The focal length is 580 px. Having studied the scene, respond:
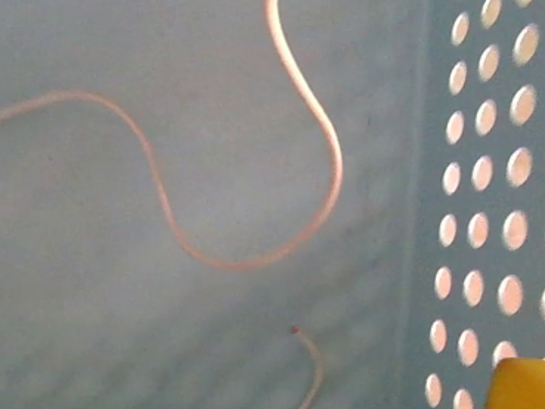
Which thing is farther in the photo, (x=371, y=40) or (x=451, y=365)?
(x=371, y=40)

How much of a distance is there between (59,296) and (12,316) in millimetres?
16

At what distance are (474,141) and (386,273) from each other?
5.1 cm

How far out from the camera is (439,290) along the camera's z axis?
6.82 inches

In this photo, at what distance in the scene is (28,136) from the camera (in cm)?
17.6

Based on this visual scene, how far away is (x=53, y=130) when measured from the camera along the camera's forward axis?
177 millimetres

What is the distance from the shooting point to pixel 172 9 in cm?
18.4

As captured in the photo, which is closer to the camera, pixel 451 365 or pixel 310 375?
pixel 451 365

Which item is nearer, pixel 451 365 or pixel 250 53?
pixel 451 365

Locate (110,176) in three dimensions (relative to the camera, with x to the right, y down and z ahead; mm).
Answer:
(-51, -9, 179)

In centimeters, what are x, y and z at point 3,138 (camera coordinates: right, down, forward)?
(-8.5, -2.1, 17.5)

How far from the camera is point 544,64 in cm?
13.6

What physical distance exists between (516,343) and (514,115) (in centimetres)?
5.3

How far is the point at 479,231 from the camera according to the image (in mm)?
157

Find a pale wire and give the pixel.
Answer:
(237, 265)

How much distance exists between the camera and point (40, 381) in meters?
0.172

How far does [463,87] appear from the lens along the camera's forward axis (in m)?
0.171
